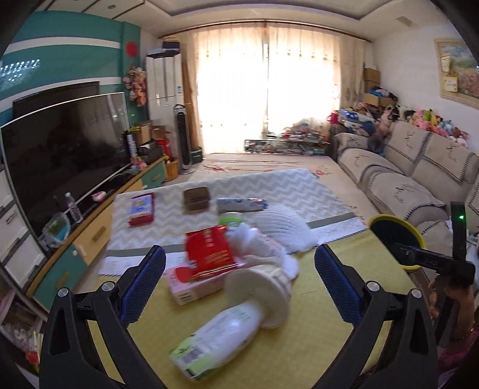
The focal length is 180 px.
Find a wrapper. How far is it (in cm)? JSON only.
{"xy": [242, 203], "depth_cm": 43.5}
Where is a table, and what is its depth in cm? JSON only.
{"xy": [317, 309], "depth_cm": 21.8}
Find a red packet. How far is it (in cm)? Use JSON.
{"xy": [210, 250], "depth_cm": 26.1}
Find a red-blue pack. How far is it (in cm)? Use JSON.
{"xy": [141, 208], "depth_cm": 41.1}
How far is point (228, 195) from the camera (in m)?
0.507
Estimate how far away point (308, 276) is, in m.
0.274
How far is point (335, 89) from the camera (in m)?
2.286
